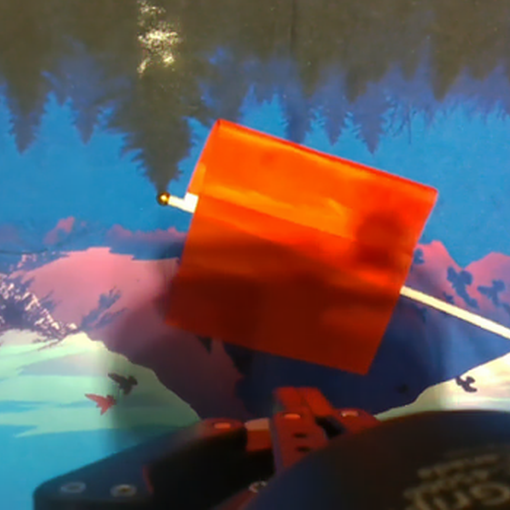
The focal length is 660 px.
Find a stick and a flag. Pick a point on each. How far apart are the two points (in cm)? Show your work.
Stick: pixel (185, 204), depth ≈ 41.4 cm
Flag: pixel (309, 220), depth ≈ 41.7 cm
Offset in the image plane ≈ 7.9 cm
Depth offset = 41.7 − 41.4 = 0.3 cm
Straight-line distance = √(offset in the image plane² + depth offset²) = √(7.9² + 0.3²) = 7.9 cm
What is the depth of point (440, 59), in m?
0.40
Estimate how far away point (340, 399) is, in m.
0.44
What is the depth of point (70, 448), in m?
0.44
